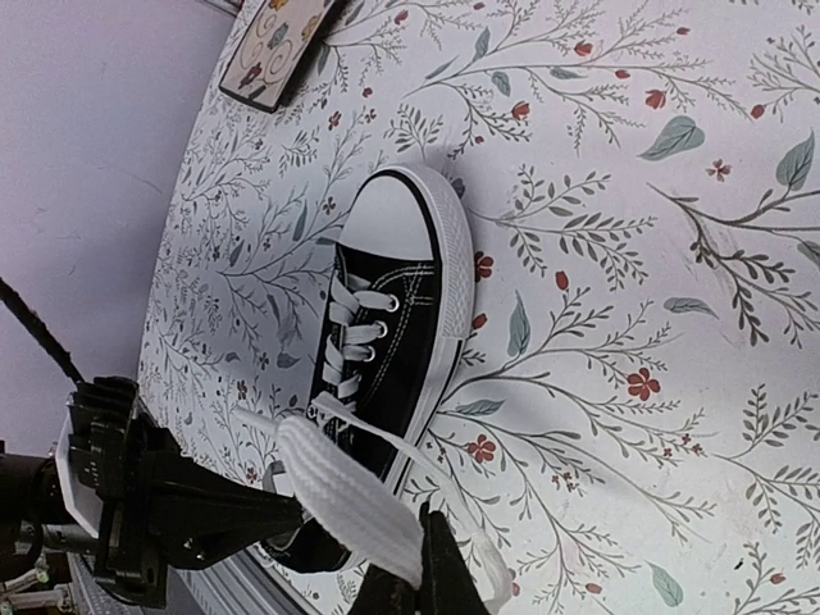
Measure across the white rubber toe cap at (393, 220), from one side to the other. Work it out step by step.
True span: about 3.9 cm
Edge pixels: (383, 256), (404, 184)
Span in pixels = sqrt((404 - 383)^2 + (256 - 184)^2) = 75 px
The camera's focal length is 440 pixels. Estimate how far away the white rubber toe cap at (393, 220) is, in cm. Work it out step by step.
Distance from the camera = focal length * true span / span in pixels = 440 * 3.9 / 75 = 22.9 cm
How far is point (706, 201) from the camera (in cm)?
15.9
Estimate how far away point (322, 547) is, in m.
0.231
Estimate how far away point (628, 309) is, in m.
0.178
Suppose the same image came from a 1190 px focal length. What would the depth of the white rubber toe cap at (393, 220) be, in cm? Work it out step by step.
Distance from the camera = focal length * true span / span in pixels = 1190 * 3.9 / 75 = 61.9 cm
